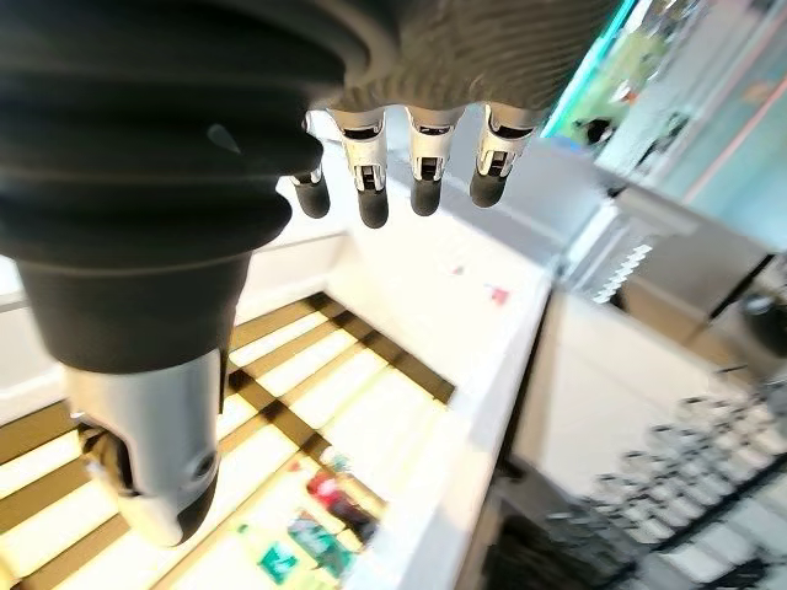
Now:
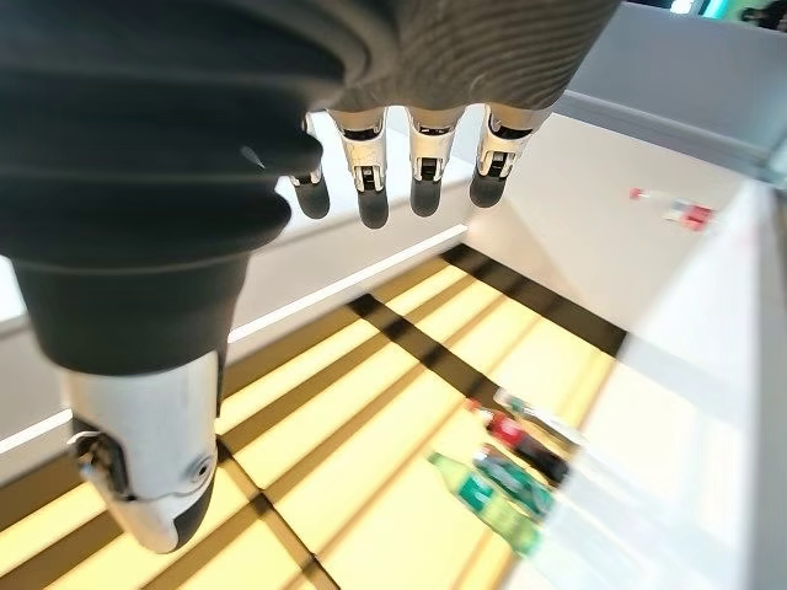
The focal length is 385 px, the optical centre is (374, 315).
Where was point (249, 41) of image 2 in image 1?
on the gripper
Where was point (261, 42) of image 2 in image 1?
on the gripper
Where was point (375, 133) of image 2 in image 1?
on the gripper
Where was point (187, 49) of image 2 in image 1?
on the gripper
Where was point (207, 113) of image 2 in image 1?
on the gripper
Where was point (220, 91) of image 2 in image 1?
on the gripper
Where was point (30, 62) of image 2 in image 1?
on the gripper
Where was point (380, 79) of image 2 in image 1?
on the gripper
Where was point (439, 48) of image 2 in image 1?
on the gripper
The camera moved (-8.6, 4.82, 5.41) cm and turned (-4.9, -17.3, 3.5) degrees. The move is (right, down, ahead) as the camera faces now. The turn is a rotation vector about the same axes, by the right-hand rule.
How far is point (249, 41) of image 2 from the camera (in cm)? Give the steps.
Same point in image 1: it moves with the camera, so can't triangulate
Depth: about 5.4 cm
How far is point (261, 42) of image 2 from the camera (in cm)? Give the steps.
Same point in image 1: it moves with the camera, so can't triangulate
Depth: about 5.5 cm
